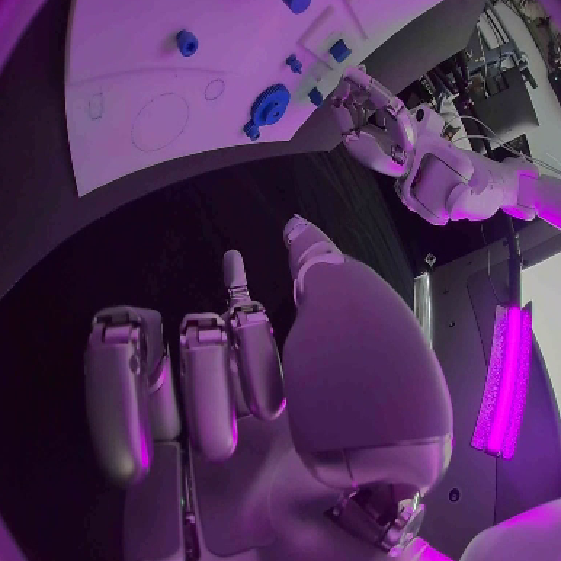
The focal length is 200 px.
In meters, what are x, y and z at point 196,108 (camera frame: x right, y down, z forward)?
(-0.091, -0.150, 0.172)

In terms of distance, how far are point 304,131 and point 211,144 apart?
0.268m

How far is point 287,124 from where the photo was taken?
1.095 ft

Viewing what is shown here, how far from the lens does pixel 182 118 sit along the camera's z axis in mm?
171

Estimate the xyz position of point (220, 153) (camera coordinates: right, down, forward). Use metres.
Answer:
(-0.096, -0.163, 0.282)

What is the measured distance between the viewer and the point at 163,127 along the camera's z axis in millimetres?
161

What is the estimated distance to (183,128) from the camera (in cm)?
18.4

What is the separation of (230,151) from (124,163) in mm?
178

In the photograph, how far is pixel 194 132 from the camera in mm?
202

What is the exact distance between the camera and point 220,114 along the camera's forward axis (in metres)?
0.205

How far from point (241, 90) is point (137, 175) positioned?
5.82 inches

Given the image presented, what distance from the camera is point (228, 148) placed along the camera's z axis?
0.951 ft

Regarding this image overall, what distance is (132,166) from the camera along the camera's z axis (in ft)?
0.556

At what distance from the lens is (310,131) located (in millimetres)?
442

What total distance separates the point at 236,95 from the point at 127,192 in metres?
0.164

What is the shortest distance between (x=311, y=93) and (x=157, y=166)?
0.255m

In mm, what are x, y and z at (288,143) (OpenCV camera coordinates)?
(17, -263, 427)
